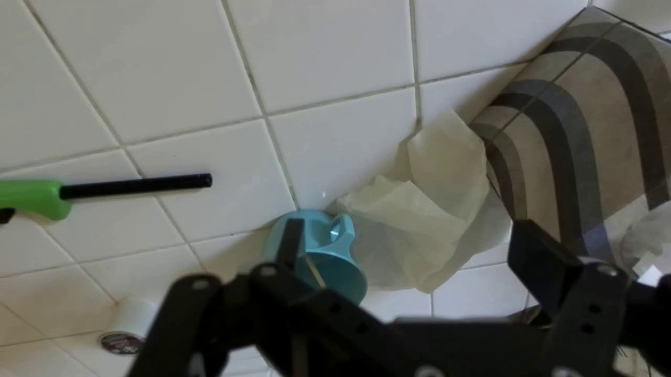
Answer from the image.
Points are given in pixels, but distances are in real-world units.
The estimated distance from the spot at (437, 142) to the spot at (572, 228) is 11.5 centimetres.
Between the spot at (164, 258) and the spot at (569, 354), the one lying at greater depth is the spot at (164, 258).
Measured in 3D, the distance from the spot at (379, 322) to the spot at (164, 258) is 33.5 centimetres.
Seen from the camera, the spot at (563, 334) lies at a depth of 8.1 centimetres.
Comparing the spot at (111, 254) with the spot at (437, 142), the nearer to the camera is the spot at (437, 142).
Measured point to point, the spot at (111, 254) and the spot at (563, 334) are 38.5 centimetres apart.
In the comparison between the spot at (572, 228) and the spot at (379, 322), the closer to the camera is the spot at (379, 322).
